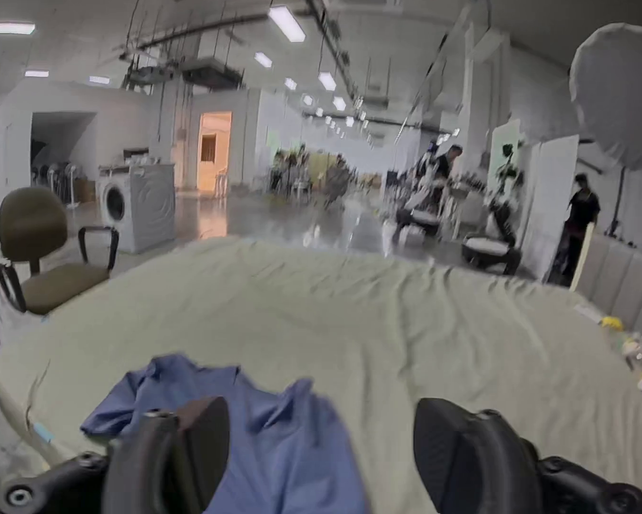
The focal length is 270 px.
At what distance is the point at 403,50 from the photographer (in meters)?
6.088

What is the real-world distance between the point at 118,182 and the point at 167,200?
0.554 meters

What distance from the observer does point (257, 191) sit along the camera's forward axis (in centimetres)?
700.4

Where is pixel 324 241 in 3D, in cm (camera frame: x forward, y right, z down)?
(334.7, 4.7, -19.0)

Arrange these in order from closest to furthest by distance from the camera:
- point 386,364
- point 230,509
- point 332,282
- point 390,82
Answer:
point 230,509, point 386,364, point 332,282, point 390,82

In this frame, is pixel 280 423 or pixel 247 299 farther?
pixel 247 299

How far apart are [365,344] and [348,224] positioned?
4048mm

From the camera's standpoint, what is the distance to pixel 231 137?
6.848 metres

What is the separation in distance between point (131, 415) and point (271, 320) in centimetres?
37.8

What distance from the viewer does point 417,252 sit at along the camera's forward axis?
3.221 meters

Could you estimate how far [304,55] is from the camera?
627.9cm

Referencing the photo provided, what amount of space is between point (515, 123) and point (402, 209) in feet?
7.588

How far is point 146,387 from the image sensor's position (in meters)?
0.307

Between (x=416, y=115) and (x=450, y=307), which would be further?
(x=416, y=115)

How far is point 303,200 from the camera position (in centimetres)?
605.1

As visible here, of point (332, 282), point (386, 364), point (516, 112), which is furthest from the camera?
point (516, 112)

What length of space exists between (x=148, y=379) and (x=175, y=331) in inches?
8.21

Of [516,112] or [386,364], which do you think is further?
[516,112]

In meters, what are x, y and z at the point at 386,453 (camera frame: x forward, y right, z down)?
(0.301, 0.091, 0.269)

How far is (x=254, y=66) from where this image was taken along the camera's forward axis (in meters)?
6.503

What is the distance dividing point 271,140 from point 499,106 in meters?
5.970

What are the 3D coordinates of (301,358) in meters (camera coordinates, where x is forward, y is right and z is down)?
(0.490, -0.038, 0.192)

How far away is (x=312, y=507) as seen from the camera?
21.9 centimetres
